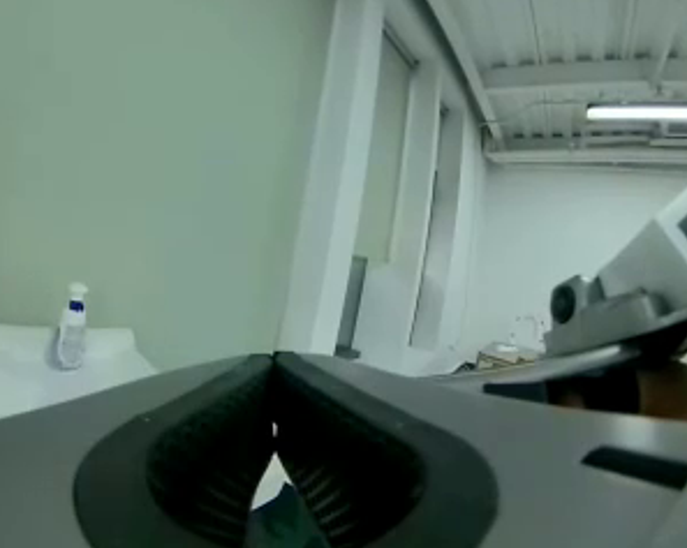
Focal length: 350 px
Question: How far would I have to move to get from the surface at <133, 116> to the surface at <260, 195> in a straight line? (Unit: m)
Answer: Roughly 0.5 metres

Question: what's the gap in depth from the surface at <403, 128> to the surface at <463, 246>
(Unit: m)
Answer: Roughly 0.9 metres

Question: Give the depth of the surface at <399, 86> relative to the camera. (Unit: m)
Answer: Roughly 2.1 metres

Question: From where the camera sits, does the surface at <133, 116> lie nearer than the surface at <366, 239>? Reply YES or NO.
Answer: YES

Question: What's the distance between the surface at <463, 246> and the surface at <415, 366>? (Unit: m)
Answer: Roughly 1.2 metres

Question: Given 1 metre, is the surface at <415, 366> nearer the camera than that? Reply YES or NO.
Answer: NO

